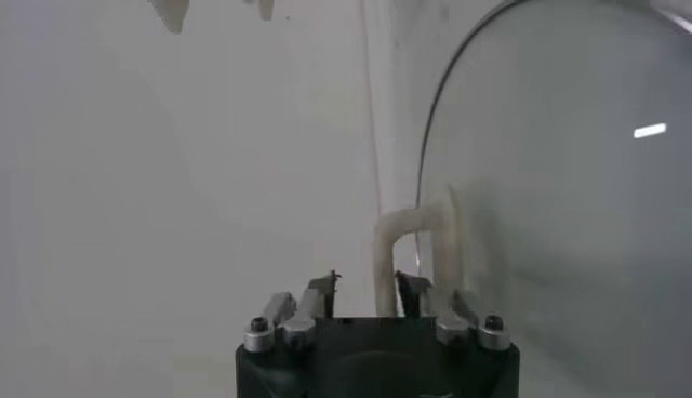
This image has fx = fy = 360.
camera-nearest of pixel x=28, y=259 and pixel x=422, y=131	Pixel x=422, y=131
more distant of pixel x=574, y=170 / pixel x=63, y=94	Pixel x=63, y=94
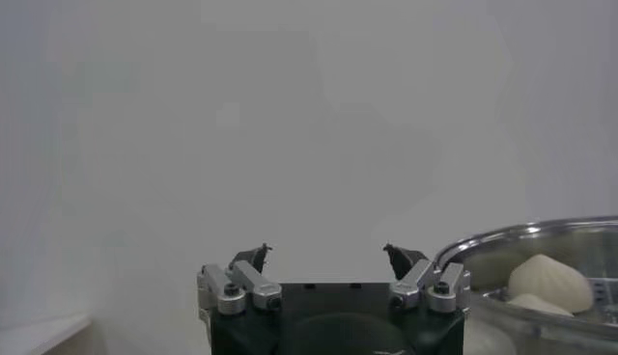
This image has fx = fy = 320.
camera-nearest of pixel x=382, y=13 and pixel x=509, y=287	Pixel x=509, y=287
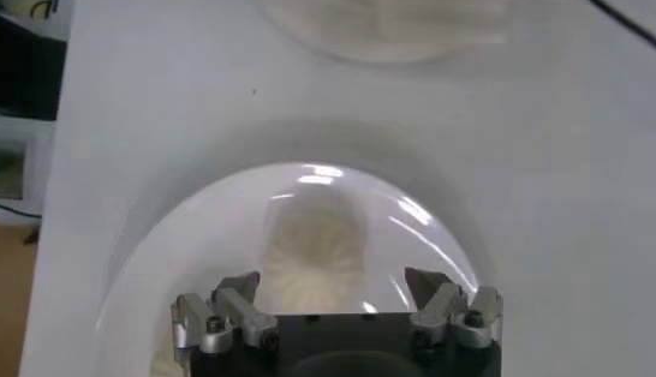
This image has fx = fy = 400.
camera-nearest of pixel x=126, y=346 and pixel x=130, y=34	Pixel x=126, y=346
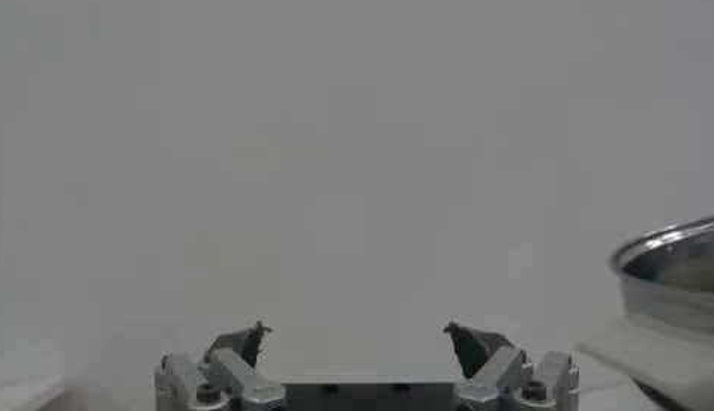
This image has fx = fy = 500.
camera-nearest of pixel x=666, y=233 and pixel x=144, y=311	Pixel x=666, y=233
